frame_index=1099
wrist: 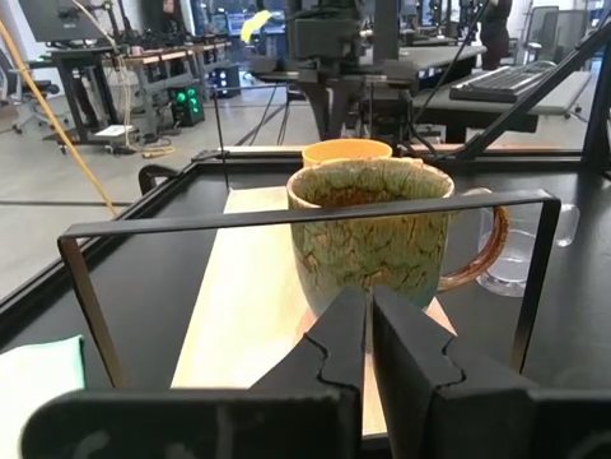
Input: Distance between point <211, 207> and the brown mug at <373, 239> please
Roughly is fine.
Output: Approx. 49 cm
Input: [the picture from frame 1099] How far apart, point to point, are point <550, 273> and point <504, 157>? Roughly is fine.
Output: Approx. 39 cm
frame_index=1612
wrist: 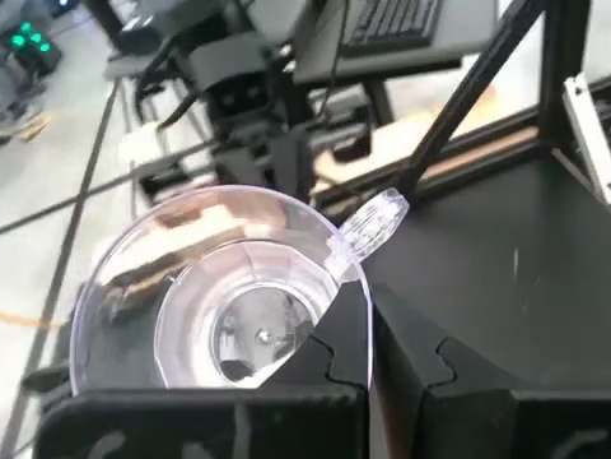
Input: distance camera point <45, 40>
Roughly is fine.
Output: Approx. 456 cm
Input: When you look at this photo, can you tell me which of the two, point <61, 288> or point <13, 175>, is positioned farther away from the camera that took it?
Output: Point <13, 175>
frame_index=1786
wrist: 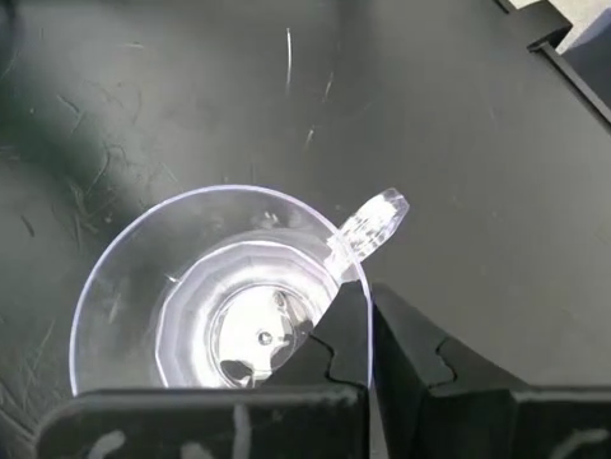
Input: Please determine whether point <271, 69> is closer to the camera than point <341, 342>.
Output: No
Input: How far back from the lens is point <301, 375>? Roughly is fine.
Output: Approx. 6 cm
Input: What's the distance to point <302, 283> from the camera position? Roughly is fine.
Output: Approx. 14 cm
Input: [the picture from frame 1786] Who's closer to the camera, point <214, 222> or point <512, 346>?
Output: Point <214, 222>
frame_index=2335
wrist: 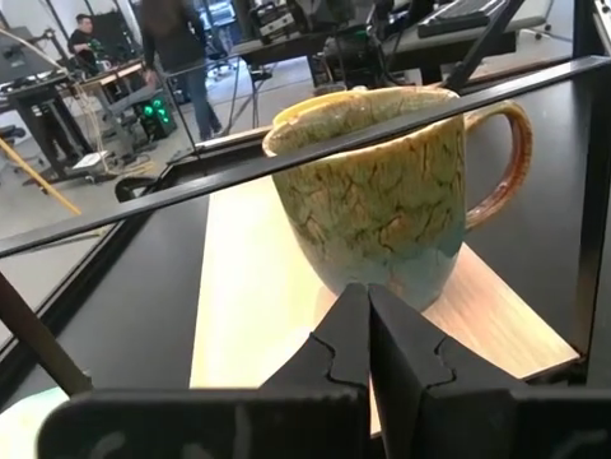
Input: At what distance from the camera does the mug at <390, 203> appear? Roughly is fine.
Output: Approx. 18 cm
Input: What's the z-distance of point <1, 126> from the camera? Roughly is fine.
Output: Approx. 476 cm
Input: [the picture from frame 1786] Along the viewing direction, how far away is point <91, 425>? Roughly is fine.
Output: Approx. 3 cm
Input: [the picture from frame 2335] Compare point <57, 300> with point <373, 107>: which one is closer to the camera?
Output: Point <373, 107>
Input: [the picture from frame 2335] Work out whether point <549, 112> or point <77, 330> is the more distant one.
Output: Point <549, 112>
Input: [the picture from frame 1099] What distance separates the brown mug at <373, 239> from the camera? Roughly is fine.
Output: Approx. 21 cm
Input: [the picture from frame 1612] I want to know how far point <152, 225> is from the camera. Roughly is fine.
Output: Approx. 13 cm
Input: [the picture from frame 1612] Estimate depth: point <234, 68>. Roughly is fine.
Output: Approx. 28 cm
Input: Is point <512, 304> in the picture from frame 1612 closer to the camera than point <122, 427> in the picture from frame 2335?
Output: No
